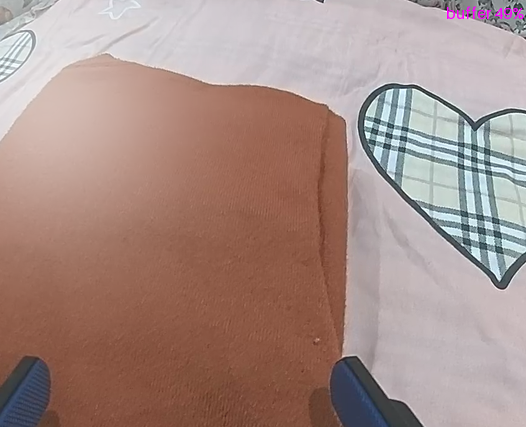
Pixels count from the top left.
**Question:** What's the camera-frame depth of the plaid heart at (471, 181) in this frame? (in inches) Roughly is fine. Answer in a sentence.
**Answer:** The plaid heart at (471, 181) lies at roughly 10 inches from the camera.

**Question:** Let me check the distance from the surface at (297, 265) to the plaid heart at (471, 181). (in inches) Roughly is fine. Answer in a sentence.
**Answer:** Going straight from the surface at (297, 265) to the plaid heart at (471, 181) covers 7 inches.

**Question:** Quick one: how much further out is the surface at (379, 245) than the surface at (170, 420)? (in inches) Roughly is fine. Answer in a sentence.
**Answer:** The depth of the surface at (379, 245) exceeds that of the surface at (170, 420) by 4 inches.

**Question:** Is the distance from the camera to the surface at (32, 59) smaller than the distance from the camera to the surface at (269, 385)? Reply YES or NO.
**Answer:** NO

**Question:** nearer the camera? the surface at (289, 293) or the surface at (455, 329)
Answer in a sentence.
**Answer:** Out of the surface at (289, 293) and the surface at (455, 329), closest to the camera is the surface at (289, 293).

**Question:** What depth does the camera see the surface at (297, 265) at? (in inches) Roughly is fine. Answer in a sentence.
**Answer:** Along the camera's viewing axis, the surface at (297, 265) is 6 inches out.

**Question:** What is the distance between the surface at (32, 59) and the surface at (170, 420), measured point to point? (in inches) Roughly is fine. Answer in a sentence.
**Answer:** As the crow flies, the surface at (32, 59) to the surface at (170, 420) is 18 inches.

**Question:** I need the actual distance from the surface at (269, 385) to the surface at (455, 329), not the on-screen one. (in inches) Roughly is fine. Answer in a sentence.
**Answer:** The vector from the surface at (269, 385) to the surface at (455, 329) has a length of 4 inches.

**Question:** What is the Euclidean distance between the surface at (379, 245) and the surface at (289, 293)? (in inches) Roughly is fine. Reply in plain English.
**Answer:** Straight-line distance, the surface at (379, 245) to the surface at (289, 293): 4 inches.

